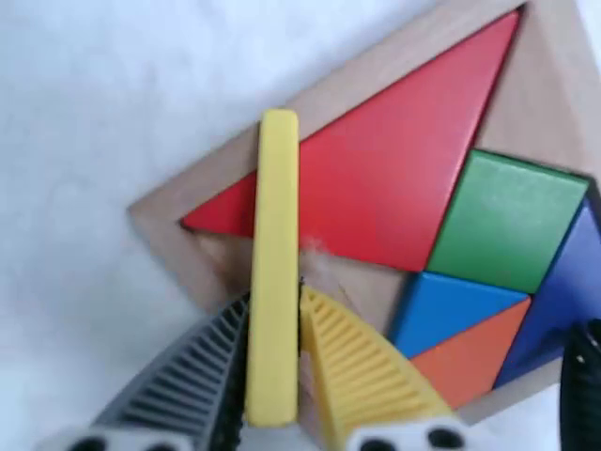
the green square at <507, 221> width estimate (centimetres) = 3.3
measured depth of the orange parallelogram at <470, 363> (centimetres) = 12.9
the light blue triangle at <451, 306> camera distance (centimetres) = 12.2
straight-line distance the square wooden tray at <169, 221> to the large red triangle at <376, 178> (centimetres) = 5.6
